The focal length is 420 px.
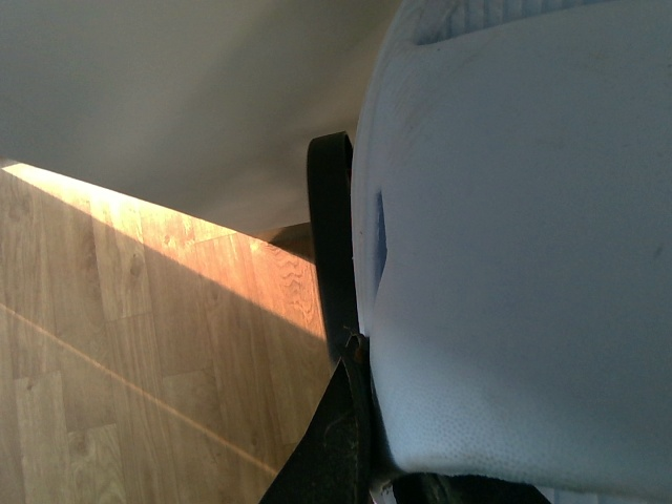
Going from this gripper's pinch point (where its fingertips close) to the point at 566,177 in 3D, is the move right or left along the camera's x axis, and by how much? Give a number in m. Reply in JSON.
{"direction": "right", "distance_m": 0.026}

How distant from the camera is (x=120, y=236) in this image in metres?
0.720

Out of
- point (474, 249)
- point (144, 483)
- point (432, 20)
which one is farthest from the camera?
point (144, 483)

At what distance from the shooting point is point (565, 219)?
0.201ft

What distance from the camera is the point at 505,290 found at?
0.062m

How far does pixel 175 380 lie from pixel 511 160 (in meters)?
0.716

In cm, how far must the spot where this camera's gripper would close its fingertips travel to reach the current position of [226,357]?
62.2

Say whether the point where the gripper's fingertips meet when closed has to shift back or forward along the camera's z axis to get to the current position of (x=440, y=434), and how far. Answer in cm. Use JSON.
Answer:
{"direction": "back", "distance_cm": 3.9}

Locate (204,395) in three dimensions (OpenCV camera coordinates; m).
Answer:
(-0.213, 0.223, 0.677)

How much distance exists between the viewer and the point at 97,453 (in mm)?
681

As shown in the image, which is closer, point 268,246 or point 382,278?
point 382,278

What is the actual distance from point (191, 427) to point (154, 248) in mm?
302

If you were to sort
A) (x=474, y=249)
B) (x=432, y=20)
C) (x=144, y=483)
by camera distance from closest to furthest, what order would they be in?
(x=474, y=249) < (x=432, y=20) < (x=144, y=483)

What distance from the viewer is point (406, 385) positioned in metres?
0.069

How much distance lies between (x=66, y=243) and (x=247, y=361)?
0.390 metres

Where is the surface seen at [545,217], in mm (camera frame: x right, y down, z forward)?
(31, -6, 62)

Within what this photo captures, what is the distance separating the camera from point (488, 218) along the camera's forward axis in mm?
64

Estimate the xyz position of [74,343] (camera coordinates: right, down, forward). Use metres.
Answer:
(-0.447, 0.147, 0.709)

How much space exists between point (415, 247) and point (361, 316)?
0.022 m

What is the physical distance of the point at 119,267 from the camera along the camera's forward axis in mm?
715

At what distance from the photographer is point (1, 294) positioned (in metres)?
0.734

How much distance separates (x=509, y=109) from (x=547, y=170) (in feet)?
0.043

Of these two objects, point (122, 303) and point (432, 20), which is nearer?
point (432, 20)

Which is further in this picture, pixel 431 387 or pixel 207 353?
pixel 207 353

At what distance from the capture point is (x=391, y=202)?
75mm

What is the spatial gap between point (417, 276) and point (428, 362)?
1.4cm

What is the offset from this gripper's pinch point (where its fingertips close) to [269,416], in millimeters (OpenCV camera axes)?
(-115, 231, 562)
